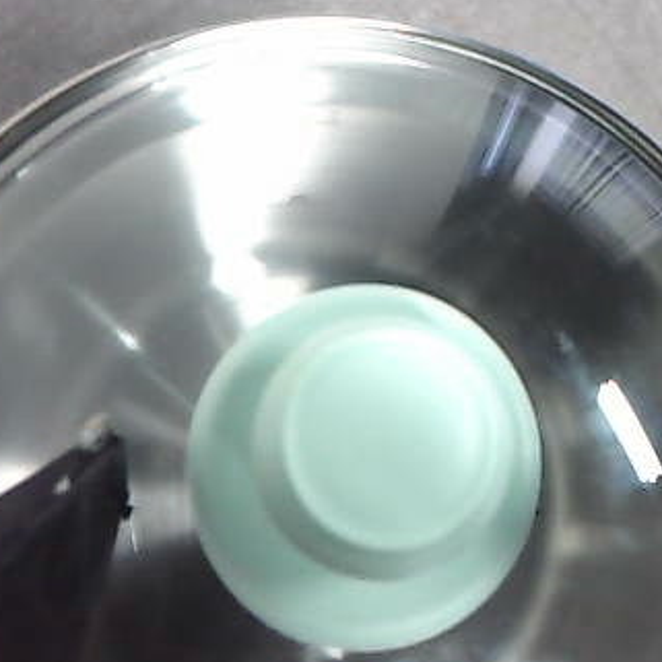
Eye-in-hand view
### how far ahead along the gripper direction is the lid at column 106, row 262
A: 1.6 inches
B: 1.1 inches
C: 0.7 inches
A

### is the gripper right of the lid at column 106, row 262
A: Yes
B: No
A

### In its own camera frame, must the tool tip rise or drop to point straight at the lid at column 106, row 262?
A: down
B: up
B

